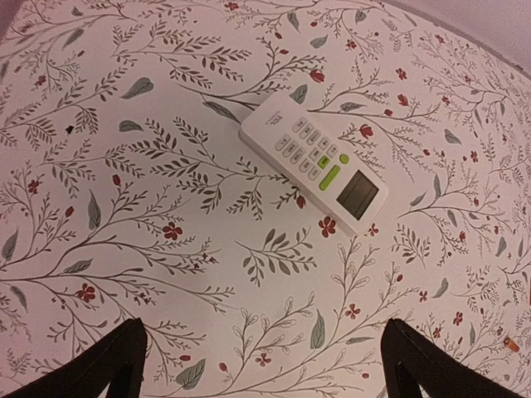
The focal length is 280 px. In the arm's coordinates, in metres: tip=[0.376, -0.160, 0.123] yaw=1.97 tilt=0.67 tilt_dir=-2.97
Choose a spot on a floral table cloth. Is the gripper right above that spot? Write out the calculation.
Floral table cloth: pixel (141, 211)
Where the gripper would land: (235, 294)
Gap right in the picture ≈ -0.077 m
Gap up in the picture ≈ 0.063 m
Picture right, in the arm's axes = (cos(yaw), sin(yaw)) = (cos(1.97), sin(1.97)) = (-0.389, 0.921)
Picture up, in the arm's axes = (-sin(yaw), cos(yaw)) = (-0.921, -0.389)
Move = gap right · picture right + gap up · picture up = -0.077 · (-0.389, 0.921) + 0.063 · (-0.921, -0.389) = (-0.028, -0.095) m
New position = tip + move = (0.376, -0.160) + (-0.028, -0.095) = (0.348, -0.255) m
Distance to move = √((-0.028)² + (-0.095)²) = 0.099 m
Lined up (within 0.02 m)? 0.099 ≥ 0.02, so no
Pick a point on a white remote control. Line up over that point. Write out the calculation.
White remote control: pixel (279, 130)
Where the gripper would land: (235, 294)
Gap right in the picture ≈ 0.032 m
Gap up in the picture ≈ 0.132 m
Picture right, in the arm's axes = (cos(yaw), sin(yaw)) = (cos(1.97), sin(1.97)) = (-0.389, 0.921)
Picture up, in the arm's axes = (-sin(yaw), cos(yaw)) = (-0.921, -0.389)
Move = gap right · picture right + gap up · picture up = 0.032 · (-0.389, 0.921) + 0.132 · (-0.921, -0.389) = (-0.134, -0.022) m
New position = tip + move = (0.376, -0.160) + (-0.134, -0.022) = (0.242, -0.182) m
Distance to move = √((-0.134)² + (-0.022)²) = 0.136 m
Lined up already (within 0.02 m)? 0.136 ≥ 0.02, so no
